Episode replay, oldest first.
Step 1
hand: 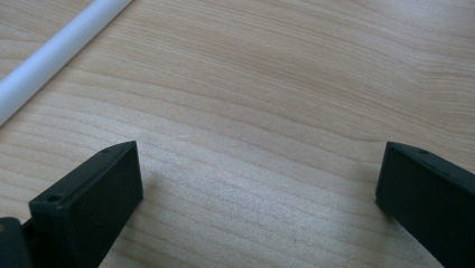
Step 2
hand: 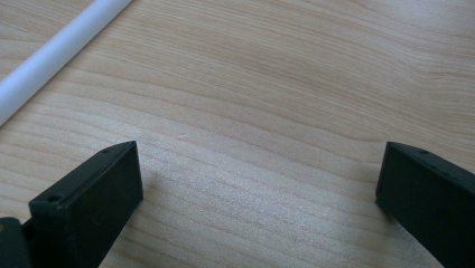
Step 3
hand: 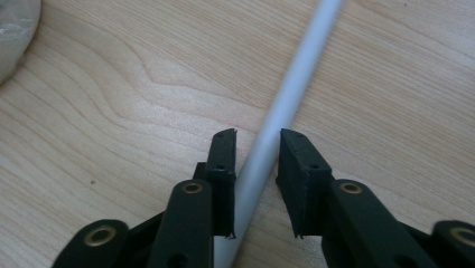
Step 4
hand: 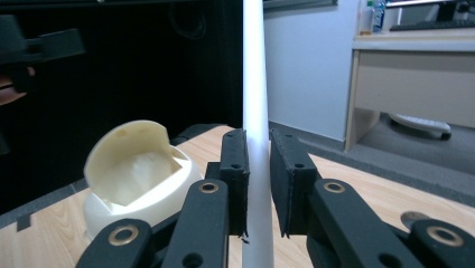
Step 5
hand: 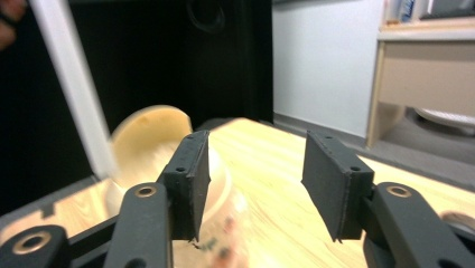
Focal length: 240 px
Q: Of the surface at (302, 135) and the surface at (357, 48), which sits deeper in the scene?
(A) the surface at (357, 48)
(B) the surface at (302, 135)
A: B
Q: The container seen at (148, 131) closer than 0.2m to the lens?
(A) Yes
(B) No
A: B
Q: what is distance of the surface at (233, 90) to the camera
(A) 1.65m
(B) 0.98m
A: A
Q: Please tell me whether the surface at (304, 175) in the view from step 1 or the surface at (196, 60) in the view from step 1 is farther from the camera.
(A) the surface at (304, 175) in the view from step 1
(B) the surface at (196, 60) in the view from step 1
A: B
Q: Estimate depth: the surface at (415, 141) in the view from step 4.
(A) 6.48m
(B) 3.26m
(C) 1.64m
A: C
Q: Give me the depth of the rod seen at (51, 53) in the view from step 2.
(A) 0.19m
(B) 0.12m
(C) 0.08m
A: B
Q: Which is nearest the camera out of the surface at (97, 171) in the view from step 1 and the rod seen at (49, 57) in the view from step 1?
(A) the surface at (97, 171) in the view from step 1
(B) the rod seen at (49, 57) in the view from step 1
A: A
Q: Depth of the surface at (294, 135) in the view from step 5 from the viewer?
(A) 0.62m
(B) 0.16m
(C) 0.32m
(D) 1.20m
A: A
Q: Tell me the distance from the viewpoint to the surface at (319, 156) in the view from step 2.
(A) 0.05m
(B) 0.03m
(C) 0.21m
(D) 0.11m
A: D
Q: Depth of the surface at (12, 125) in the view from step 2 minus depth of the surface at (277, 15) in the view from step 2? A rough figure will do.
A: -0.03m
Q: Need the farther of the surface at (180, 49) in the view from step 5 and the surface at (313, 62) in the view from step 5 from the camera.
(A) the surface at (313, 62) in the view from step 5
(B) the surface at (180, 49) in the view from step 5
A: A
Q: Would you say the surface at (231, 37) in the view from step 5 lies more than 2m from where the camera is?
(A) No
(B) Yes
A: A
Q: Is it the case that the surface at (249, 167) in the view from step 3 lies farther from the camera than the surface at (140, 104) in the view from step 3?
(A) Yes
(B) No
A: B
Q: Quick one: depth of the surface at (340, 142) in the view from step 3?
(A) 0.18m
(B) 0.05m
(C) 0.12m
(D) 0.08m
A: C
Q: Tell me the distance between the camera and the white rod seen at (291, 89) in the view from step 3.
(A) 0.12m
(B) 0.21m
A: A
